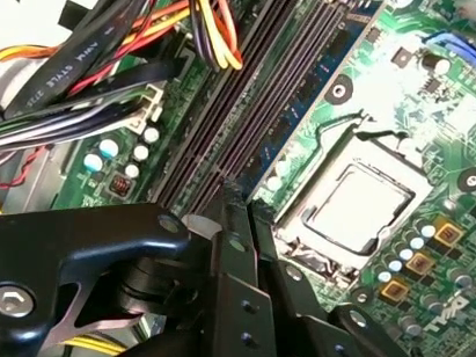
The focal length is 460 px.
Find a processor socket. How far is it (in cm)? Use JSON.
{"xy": [364, 189], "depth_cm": 19.8}
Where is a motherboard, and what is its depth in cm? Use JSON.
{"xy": [401, 135], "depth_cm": 18.9}
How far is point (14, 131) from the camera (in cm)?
12.9
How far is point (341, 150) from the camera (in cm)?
19.1
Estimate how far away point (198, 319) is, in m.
0.096
